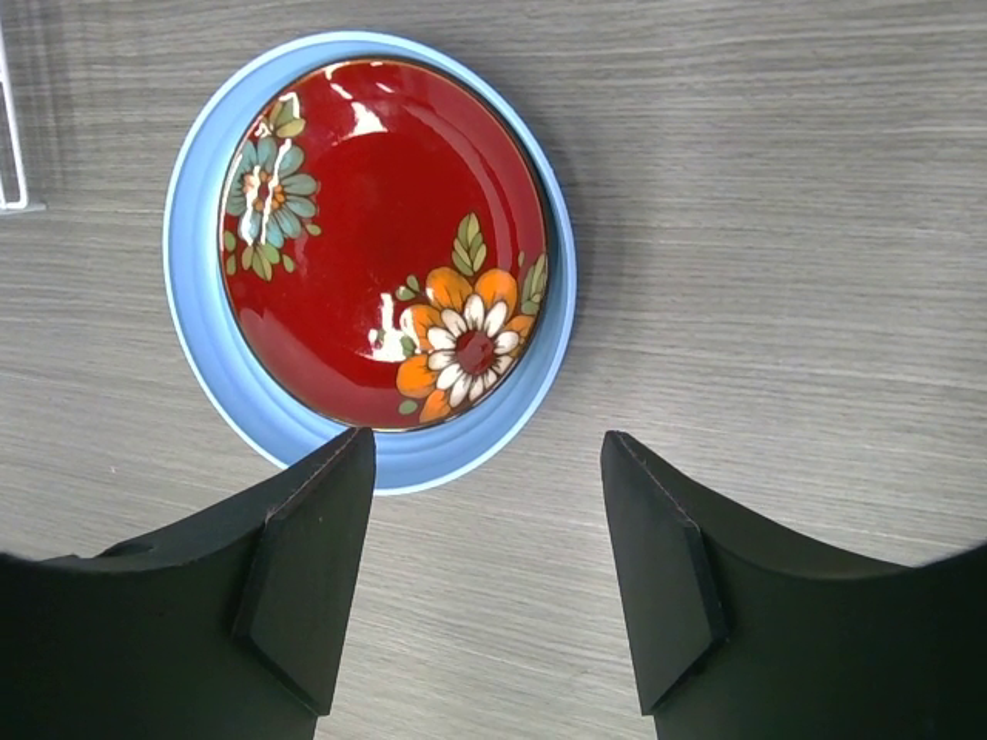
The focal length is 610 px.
<question>In a straight line, is the light blue plate @ 423,458 within 30 cm of where the gripper's fingertips are? Reply YES or NO.</question>
<answer>YES</answer>
<question>Answer down or up: on screen, which way is the light blue plate @ 423,458 from the dark red plate @ 386,262?</question>
<answer>Down</answer>
<question>Is the dark red plate @ 386,262 offset to the right relative to the end effector? Reply YES or NO.</question>
<answer>NO</answer>
